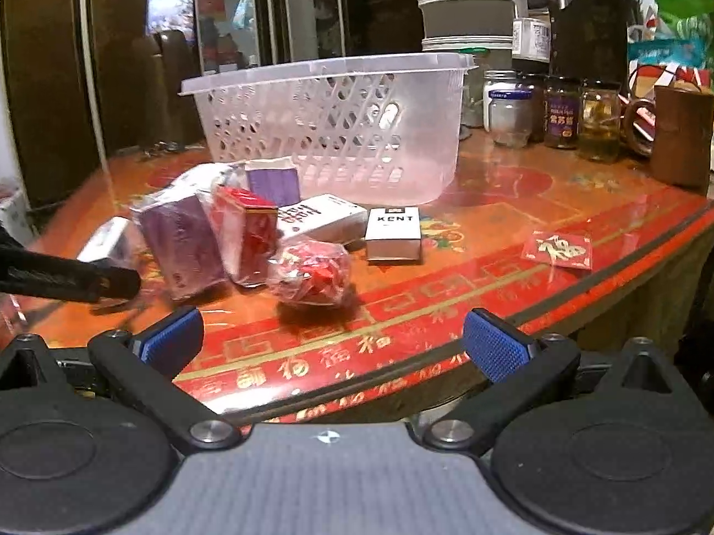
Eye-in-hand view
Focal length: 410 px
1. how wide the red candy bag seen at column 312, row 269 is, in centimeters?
About 4.3cm
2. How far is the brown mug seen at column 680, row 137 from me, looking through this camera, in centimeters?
About 32.8cm
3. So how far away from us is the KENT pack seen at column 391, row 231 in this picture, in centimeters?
About 27.1cm
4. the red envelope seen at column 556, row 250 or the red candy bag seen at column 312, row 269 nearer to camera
The red candy bag
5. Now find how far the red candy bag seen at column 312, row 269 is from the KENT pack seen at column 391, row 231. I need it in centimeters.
About 8.4cm
